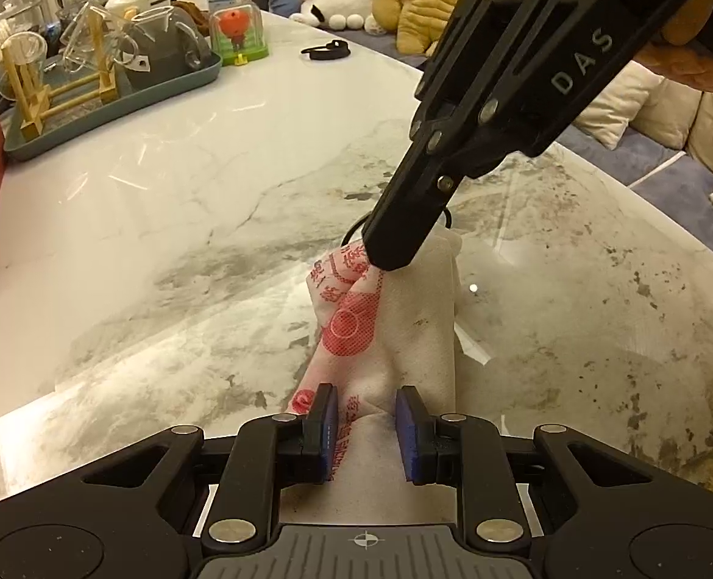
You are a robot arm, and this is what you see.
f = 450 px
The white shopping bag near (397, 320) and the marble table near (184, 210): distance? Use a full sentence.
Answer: The real-world distance between the white shopping bag near (397, 320) and the marble table near (184, 210) is approximately 7.2 inches.
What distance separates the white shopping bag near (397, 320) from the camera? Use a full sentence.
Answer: The distance from the camera to the white shopping bag near (397, 320) comes out to 6.2 inches.
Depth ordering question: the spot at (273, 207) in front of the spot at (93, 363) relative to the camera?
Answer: No.
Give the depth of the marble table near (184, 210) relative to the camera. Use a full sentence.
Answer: The z-distance from the camera to the marble table near (184, 210) is 10.9 inches.
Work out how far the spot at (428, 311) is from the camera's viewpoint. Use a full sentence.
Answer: The distance from the camera to the spot at (428, 311) is 6.3 inches.
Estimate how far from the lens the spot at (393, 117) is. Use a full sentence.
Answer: The z-distance from the camera to the spot at (393, 117) is 13.8 inches.
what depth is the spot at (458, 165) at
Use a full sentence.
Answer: The z-distance from the camera to the spot at (458, 165) is 4.8 inches.
